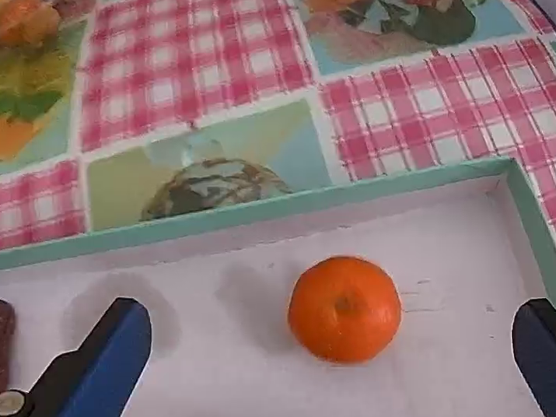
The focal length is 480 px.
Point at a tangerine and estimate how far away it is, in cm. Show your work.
Location: (345, 306)
Edges: (292, 292), (398, 327)
Apparent size = √((398 - 292)² + (327 - 292)²) = 112 px
Real size ≈ 3.8 cm
Distance from the camera = focal length × real size / apparent size = 480 × 3.8 / 112 = 16.3 cm
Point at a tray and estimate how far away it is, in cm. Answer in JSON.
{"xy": [440, 408], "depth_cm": 16.0}
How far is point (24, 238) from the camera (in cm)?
19.8
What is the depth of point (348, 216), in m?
0.189
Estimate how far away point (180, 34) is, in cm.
24.8
